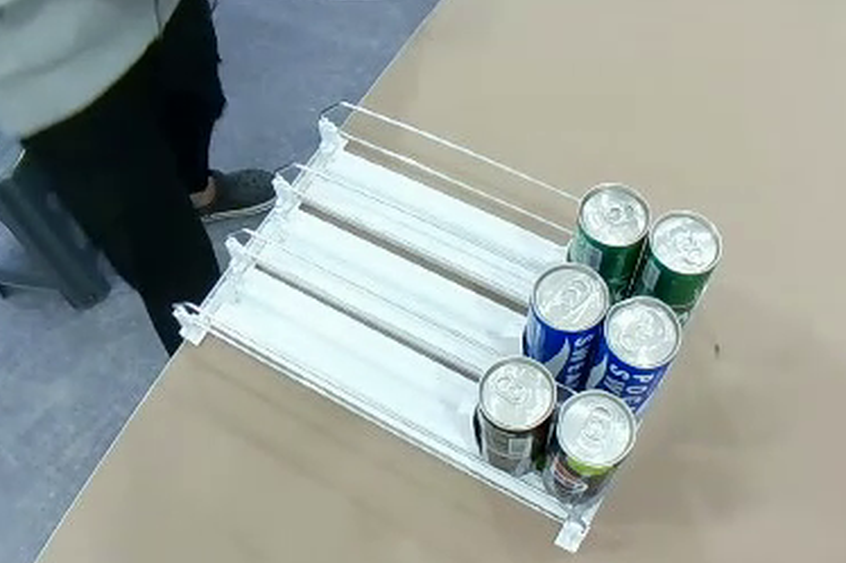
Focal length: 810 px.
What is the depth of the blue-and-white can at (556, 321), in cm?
55.1
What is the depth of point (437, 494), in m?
0.626
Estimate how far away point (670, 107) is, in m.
0.751
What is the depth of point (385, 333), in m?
0.680
